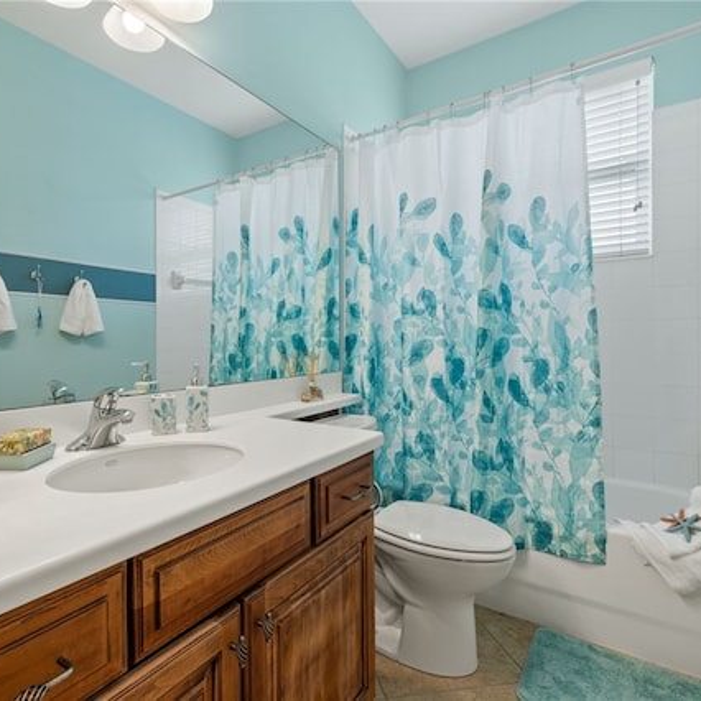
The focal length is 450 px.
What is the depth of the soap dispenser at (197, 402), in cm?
127.4
